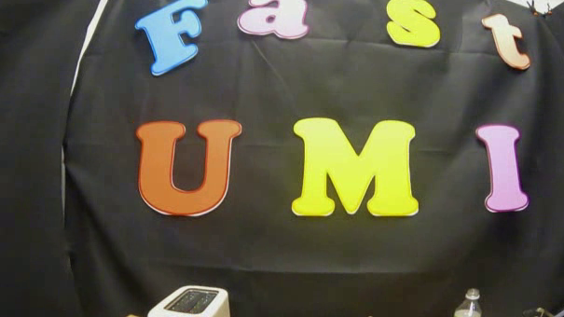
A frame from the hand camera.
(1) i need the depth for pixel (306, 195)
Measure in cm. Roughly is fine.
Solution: ~76 cm
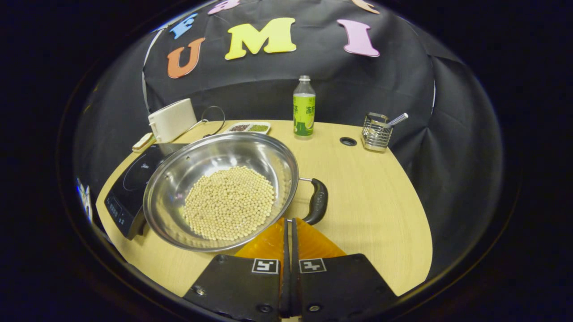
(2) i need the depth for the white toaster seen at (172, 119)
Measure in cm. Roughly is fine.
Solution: ~44 cm
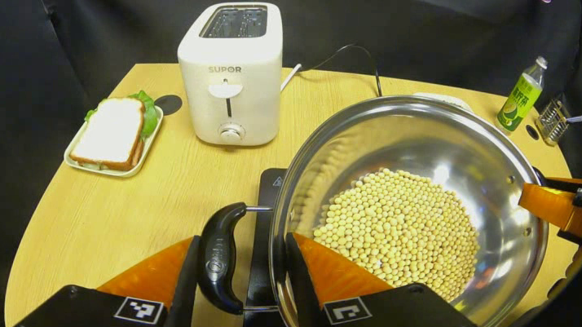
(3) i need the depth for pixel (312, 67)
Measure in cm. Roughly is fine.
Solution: ~54 cm
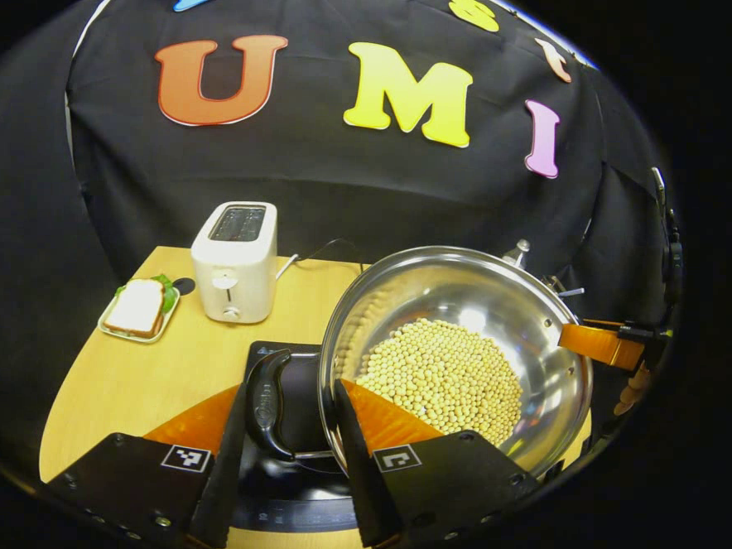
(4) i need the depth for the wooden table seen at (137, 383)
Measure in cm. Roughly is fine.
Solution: ~24 cm
